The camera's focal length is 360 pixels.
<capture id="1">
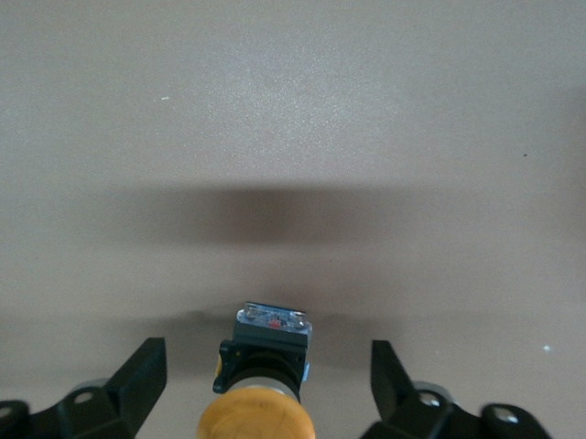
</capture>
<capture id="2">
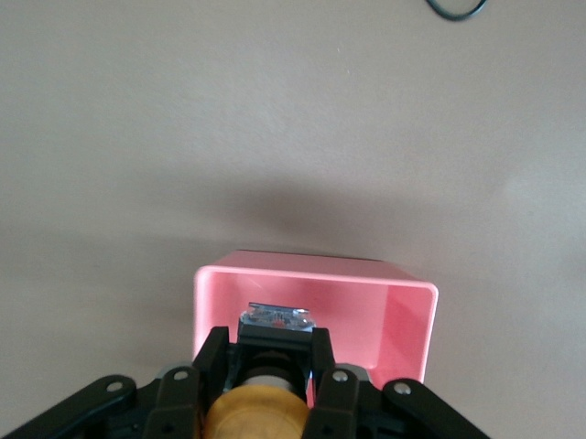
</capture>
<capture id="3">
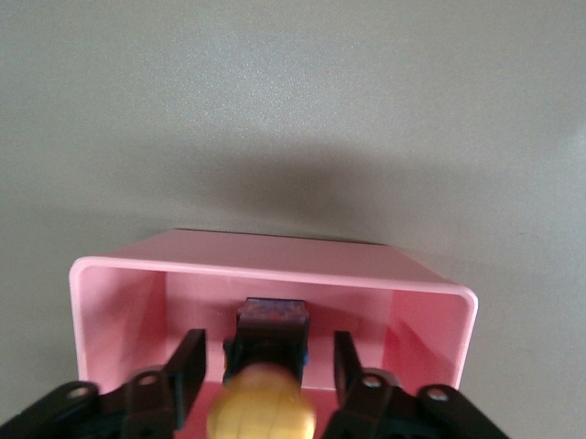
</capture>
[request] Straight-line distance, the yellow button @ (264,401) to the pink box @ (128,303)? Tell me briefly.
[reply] roughly 0.078 m
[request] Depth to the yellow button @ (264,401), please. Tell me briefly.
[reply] Close to 0.116 m.
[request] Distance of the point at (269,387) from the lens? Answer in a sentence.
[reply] I'd estimate 0.121 m.
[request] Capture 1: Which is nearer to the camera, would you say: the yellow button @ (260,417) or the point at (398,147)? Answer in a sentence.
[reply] The yellow button @ (260,417) is nearer the lens.
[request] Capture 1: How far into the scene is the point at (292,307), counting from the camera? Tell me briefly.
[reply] About 0.186 m from the camera.
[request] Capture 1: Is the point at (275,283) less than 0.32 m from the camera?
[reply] yes
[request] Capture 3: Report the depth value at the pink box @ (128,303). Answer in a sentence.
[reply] It's roughly 0.156 m from the lens.
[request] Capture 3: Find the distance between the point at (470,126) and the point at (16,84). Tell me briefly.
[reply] Somewhere around 0.228 m.
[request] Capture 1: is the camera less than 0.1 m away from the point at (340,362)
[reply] no
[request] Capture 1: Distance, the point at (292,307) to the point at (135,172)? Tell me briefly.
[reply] About 0.105 m, straight-line.
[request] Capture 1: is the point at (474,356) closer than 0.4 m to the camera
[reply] yes
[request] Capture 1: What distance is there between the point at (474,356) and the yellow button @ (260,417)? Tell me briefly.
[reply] 0.138 m or so.
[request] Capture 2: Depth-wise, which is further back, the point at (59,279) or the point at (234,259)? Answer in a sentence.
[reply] It would be the point at (59,279).
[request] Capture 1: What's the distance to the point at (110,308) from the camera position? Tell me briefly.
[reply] 0.184 m, roughly.
